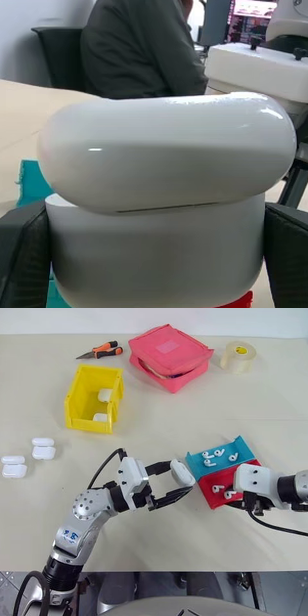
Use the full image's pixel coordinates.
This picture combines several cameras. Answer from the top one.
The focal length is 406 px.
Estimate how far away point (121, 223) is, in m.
0.085
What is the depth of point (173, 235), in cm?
8.5
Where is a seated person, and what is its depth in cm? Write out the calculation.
Pixel: (139, 40)
Endpoints: (87, 23), (187, 18)
Span in pixels = √((187 - 87)² + (23 - 18)²) = 100 px
Real span ≈ 25.3 cm
Depth = focal length · real span / span in pixels = 406 · 25.3 / 100 = 102.7 cm
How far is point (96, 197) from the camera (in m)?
0.079
